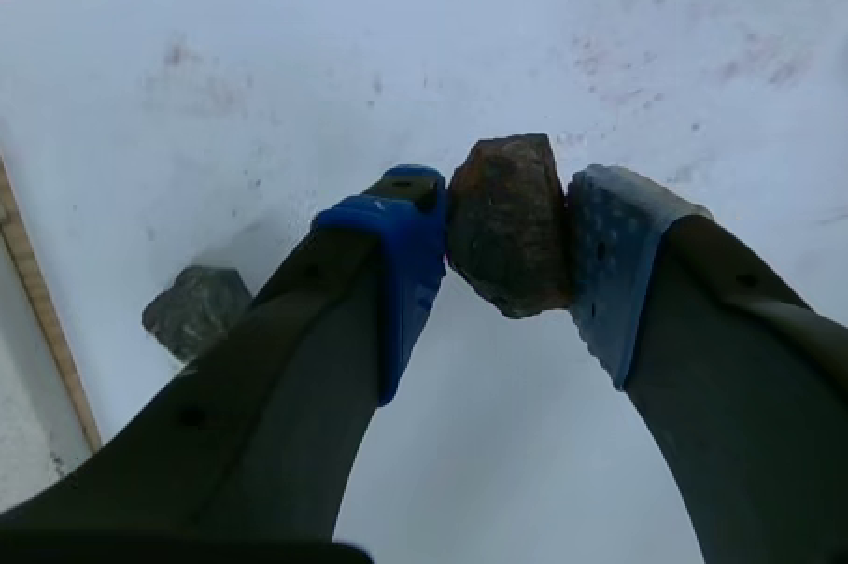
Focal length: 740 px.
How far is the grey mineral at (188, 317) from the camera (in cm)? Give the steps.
True size ≈ 2.1 cm
Edges: (162, 344), (235, 272)
Size in the image = √((235 - 162)² + (344 - 272)²) = 103 px
Distance from the camera = focal length × true size / size in the image = 740 × 2.1 / 103 = 15.1 cm
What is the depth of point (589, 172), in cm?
13.4
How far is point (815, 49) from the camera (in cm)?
15.3
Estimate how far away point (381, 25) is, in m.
0.15
